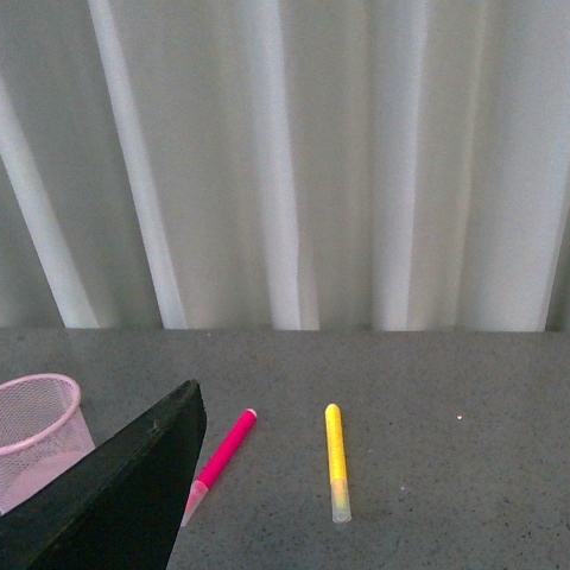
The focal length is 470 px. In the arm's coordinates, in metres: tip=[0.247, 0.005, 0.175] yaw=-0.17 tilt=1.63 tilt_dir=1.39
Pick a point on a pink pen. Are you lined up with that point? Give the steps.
Pink pen: at (221, 457)
Where the gripper would land, going straight down: below the picture
Gap right in the picture ≈ -0.137 m
Gap up in the picture ≈ 0.245 m
Picture right, in the arm's axes = (cos(yaw), sin(yaw)) = (cos(-0.17), sin(-0.17)) = (0.986, -0.169)
Picture up, in the arm's axes = (-sin(yaw), cos(yaw)) = (0.169, 0.986)
Move = gap right × picture right + gap up × picture up = -0.137 × (0.986, -0.169) + 0.245 × (0.169, 0.986) = (-0.094, 0.265) m
Target = tip + move = (0.247, 0.005) + (-0.094, 0.265) = (0.153, 0.270) m
Length of the move = √((-0.094)² + 0.265²) = 0.281 m
Lined up (within 0.02 m)? 0.281 ≥ 0.02, so no
